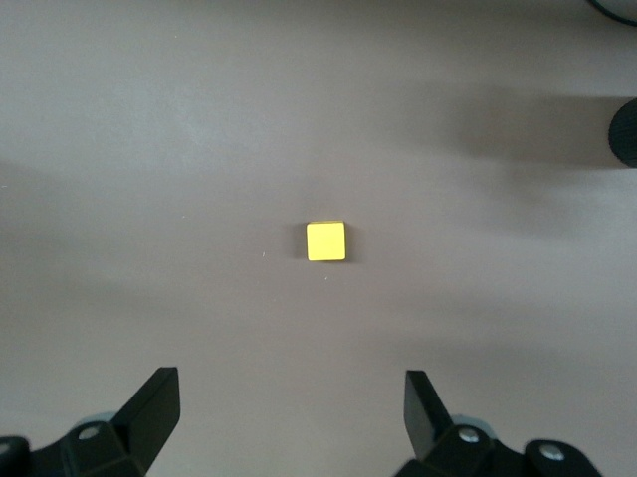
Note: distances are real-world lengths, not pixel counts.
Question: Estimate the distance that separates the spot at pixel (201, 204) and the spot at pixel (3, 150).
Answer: 31.3 cm

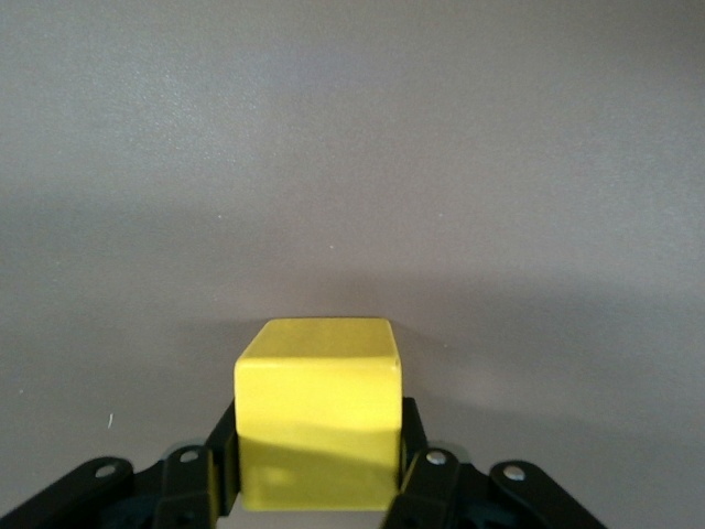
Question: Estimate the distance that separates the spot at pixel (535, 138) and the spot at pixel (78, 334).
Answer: 20.3 cm

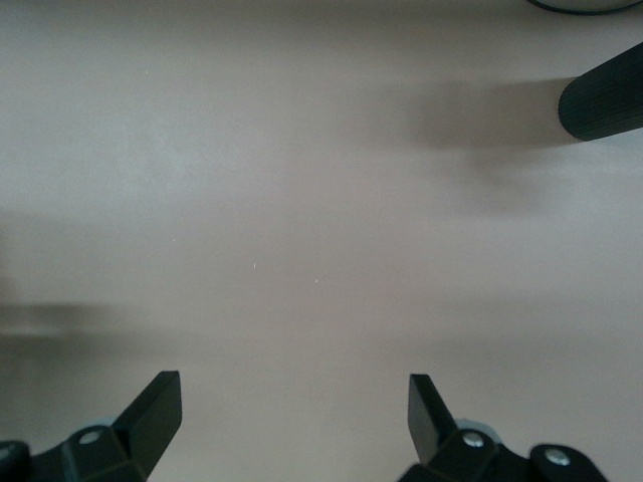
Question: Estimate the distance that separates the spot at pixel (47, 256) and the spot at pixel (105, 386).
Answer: 22.9 cm

